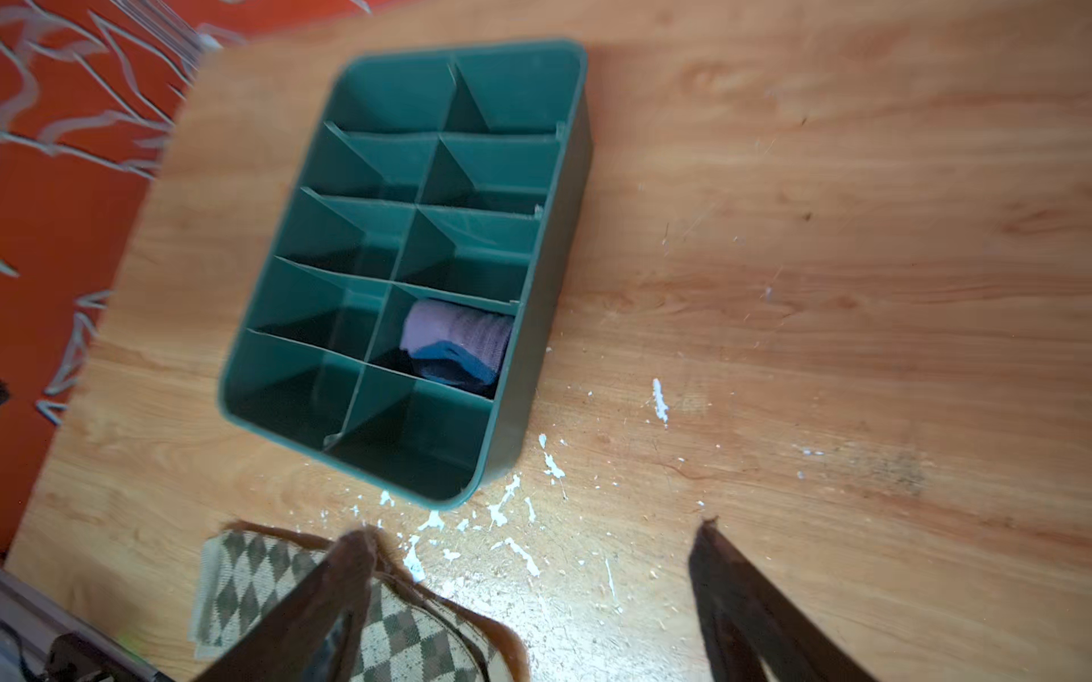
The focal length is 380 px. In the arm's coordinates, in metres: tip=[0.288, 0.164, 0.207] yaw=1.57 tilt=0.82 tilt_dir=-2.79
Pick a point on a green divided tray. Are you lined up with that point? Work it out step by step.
Green divided tray: pixel (434, 202)
Going straight down, the gripper lands at: (624, 486)
Gap right in the image ≈ -0.132 m
Gap up in the image ≈ 0.207 m
Image right, in the arm's axes = (cos(yaw), sin(yaw)) = (cos(1.57), sin(1.57)) = (0.001, 1.000)
Image up, in the arm's axes = (-sin(yaw), cos(yaw)) = (-1.000, 0.001)
Move = gap right × image right + gap up × image up = -0.132 × (0.001, 1.000) + 0.207 × (-1.000, 0.001) = (-0.207, -0.132) m
Target = tip + move = (0.288, 0.164) + (-0.207, -0.132) = (0.081, 0.032) m
Distance to move = √((-0.207)² + (-0.132)²) = 0.246 m
Lined up (within 0.02 m)? 0.246 ≥ 0.02, so no
